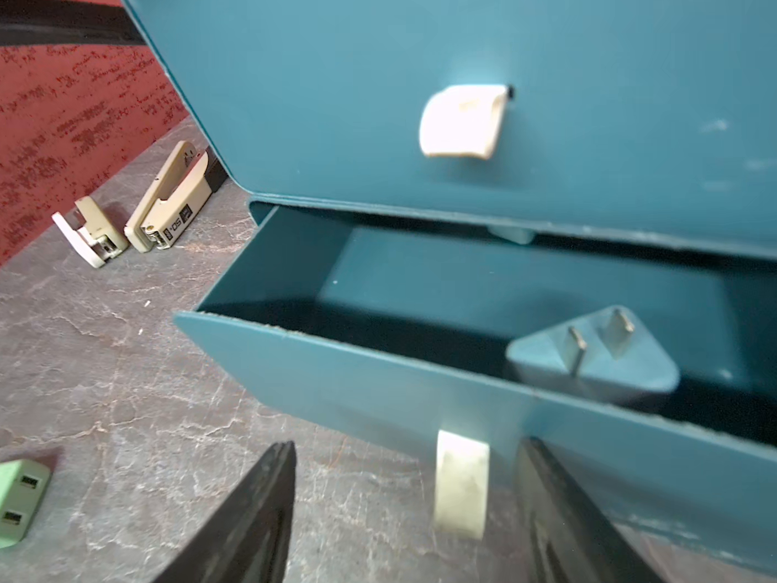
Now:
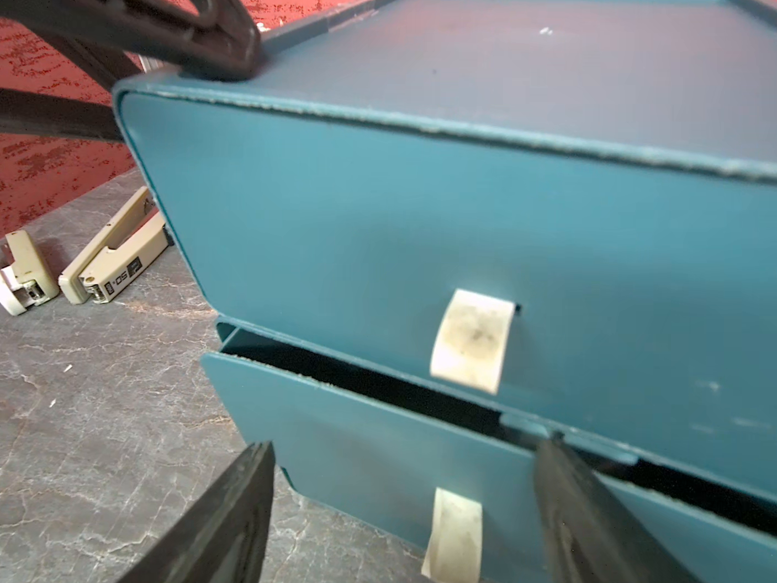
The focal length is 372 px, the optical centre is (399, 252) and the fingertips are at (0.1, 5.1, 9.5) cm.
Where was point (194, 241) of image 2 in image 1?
[207, 109]
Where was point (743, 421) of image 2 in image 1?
[755, 163]
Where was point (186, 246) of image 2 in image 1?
[208, 120]
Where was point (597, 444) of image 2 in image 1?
[616, 237]
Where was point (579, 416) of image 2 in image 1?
[589, 211]
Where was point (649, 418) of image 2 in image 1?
[658, 188]
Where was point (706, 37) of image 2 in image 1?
out of view
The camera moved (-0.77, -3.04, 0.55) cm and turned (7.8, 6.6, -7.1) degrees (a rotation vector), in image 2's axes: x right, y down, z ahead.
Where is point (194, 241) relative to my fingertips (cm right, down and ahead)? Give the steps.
Match in image 1: (207, 109)
Lens distortion: small, but non-square pixels can throw off triangulation
Estimated depth ~ 10.8 cm
Right of the camera = (x - centre x) * depth / focal length = (194 - 399) * 10.8 / 372 = -6.0 cm
Down from the camera = (y - centre y) * depth / focal length = (241 - 252) * 10.8 / 372 = -0.3 cm
From the fingertips = (right, down, depth) - fingertips = (-6.0, -0.3, 10.8) - (0.1, 5.1, 9.5) = (-6.1, -5.4, 1.3) cm
Would closing now pinch that exact spot? no
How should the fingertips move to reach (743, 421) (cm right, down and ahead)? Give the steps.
Match in image 1: (755, 163)
Lens distortion: small, but non-square pixels can throw off triangulation
Estimated depth ~ 7.7 cm
Right of the camera ~ 7.1 cm
Down from the camera ~ 3.3 cm
From the fingertips = (right, down, depth) - fingertips = (7.1, 3.3, 7.7) - (0.1, 5.1, 9.5) = (7.0, -1.8, -1.8) cm
Would closing now pinch that exact spot? no
